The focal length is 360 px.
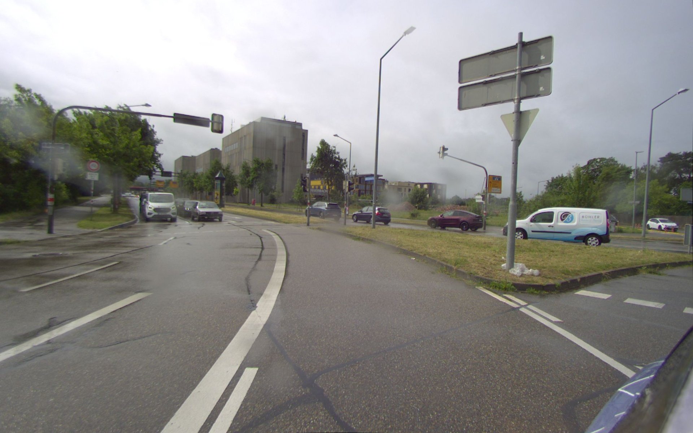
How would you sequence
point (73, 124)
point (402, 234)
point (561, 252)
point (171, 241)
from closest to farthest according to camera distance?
point (561, 252) < point (171, 241) < point (402, 234) < point (73, 124)

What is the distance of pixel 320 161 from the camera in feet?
162

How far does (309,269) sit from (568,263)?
20.6 ft

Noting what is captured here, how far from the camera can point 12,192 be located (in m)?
23.8

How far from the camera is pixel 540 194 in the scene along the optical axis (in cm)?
3583

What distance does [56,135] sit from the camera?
2329 centimetres

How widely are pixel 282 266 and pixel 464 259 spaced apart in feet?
14.3

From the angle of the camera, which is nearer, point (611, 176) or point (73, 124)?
point (73, 124)

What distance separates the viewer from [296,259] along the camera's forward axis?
384 inches

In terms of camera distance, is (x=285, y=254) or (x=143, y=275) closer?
(x=143, y=275)

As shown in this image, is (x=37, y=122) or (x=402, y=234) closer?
(x=402, y=234)

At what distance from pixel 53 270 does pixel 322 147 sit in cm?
4176

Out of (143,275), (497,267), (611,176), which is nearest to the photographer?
(143,275)

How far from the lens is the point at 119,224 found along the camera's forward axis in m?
20.0

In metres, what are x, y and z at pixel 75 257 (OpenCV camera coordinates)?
(-6.92, 1.13, 9.31)

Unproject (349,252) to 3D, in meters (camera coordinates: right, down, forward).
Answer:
(0.24, 1.21, 11.30)

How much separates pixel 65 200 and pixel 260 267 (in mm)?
44137

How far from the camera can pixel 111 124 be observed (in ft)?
113

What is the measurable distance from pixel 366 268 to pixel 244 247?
5.44 m

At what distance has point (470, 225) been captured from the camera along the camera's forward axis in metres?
28.6

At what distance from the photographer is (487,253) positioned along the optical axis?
33.3ft

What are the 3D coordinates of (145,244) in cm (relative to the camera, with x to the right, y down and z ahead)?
(-663, 106, 1212)

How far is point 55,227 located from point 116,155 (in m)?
13.3
